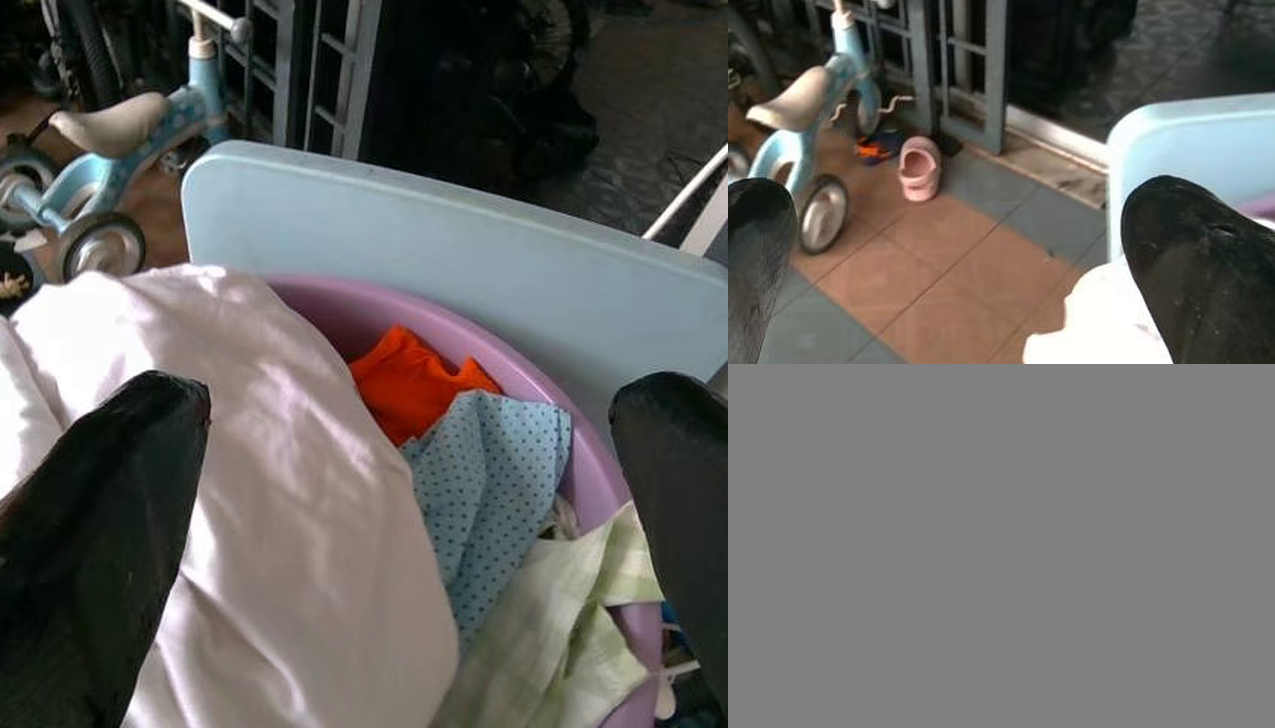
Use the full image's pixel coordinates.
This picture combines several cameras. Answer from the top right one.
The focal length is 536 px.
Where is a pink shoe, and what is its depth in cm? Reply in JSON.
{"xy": [919, 168], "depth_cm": 121.3}
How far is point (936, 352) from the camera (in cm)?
93.3
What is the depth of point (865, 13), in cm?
129.1
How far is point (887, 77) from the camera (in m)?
1.37
